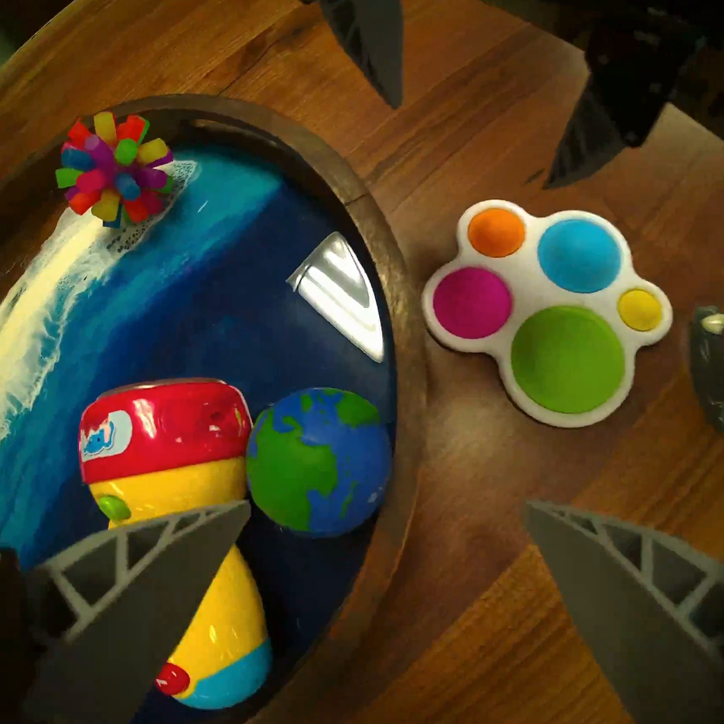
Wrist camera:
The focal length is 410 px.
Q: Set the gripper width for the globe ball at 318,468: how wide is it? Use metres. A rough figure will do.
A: 0.06 m
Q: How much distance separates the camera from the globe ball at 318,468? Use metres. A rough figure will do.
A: 0.15 m
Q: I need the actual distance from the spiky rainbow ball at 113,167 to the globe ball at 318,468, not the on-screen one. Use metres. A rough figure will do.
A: 0.22 m
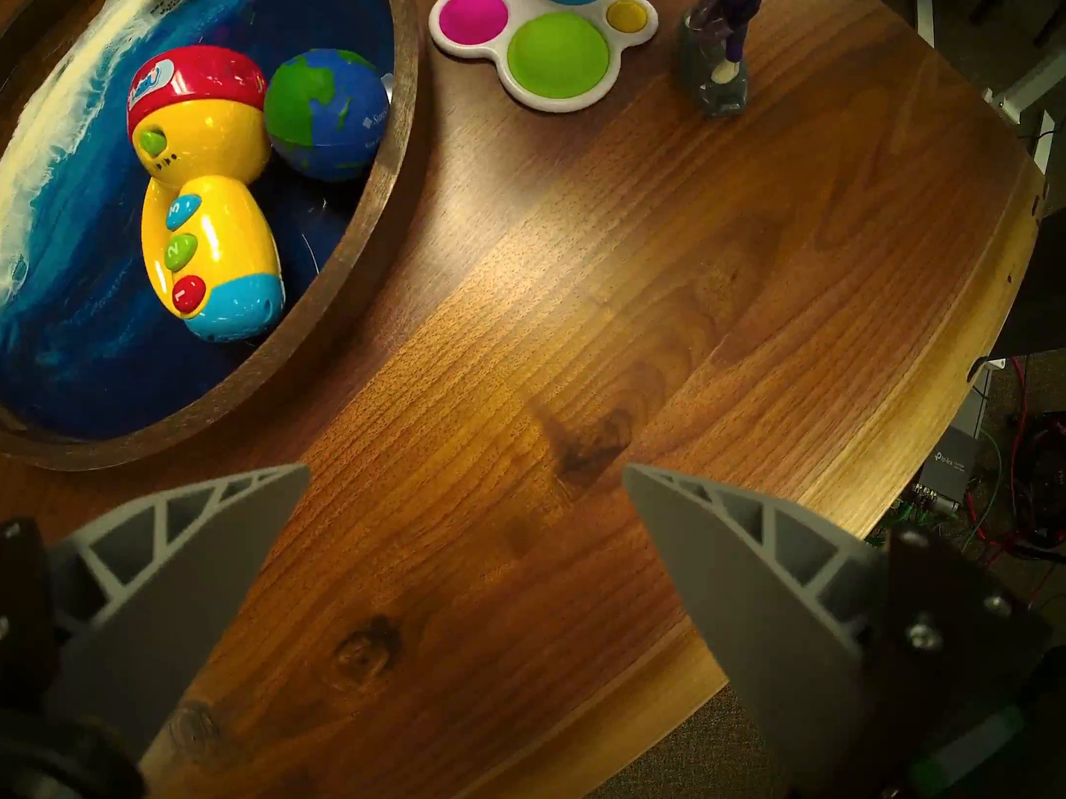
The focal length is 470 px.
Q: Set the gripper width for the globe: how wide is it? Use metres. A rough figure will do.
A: 0.06 m
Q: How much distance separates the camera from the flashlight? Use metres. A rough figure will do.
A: 0.22 m
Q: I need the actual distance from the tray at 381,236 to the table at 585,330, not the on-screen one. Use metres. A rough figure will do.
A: 0.12 m
